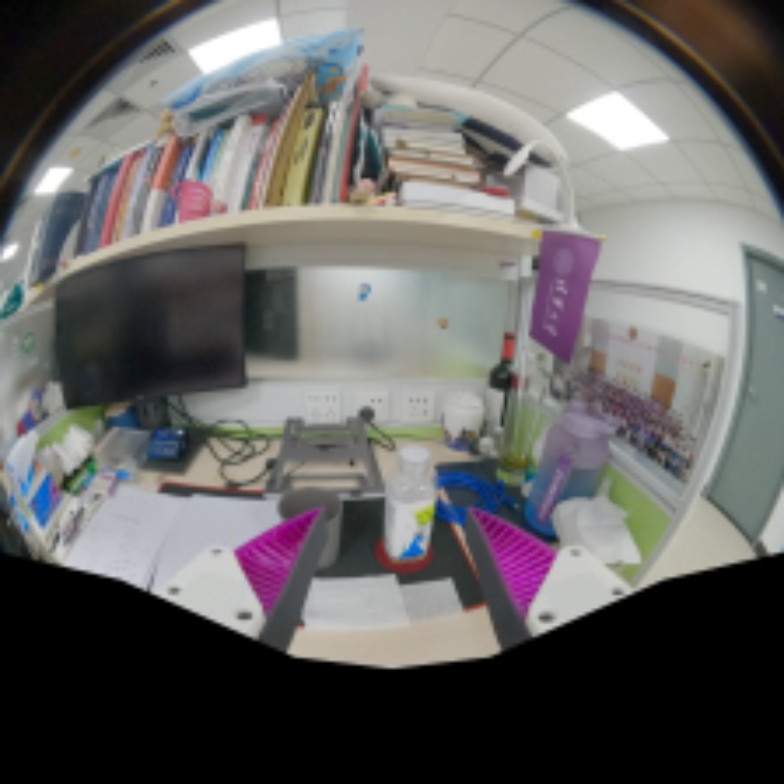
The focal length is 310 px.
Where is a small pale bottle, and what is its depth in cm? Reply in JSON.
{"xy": [411, 512], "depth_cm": 35.8}
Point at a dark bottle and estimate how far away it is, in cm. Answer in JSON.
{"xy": [505, 379], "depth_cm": 68.9}
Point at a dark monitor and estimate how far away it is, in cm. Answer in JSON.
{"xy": [148, 334], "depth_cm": 49.0}
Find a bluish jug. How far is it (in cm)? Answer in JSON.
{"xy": [579, 449], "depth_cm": 37.9}
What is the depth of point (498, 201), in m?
0.40
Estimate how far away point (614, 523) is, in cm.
31.4
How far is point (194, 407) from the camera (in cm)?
67.6
